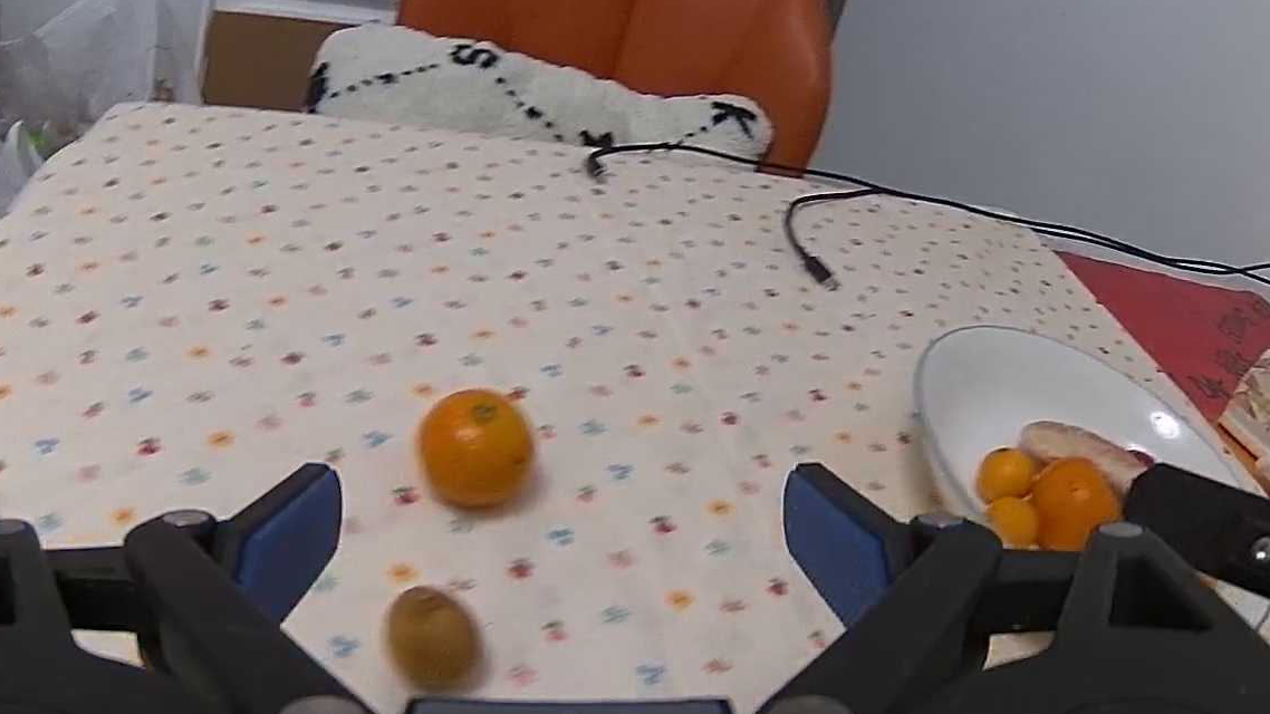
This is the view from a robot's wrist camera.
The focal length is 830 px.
After a vertical flip (top swapped with bottom), which half of the image would the part of the white plate @ (987,382) be in, right or left?
Options: right | left
right
Gust hitting the white plate @ (987,382) on its centre-facing side: would it move left or right in the photo?
Options: left | right
right
If I drag the round orange @ (472,437) straight away from the small orange fruit @ (1074,498), which way does it move in the image, right or left?
Options: left | right
left
Does a push to the right in the image carry the round orange @ (472,437) toward or away from the small orange fruit @ (1074,498)?
Options: toward | away from
toward
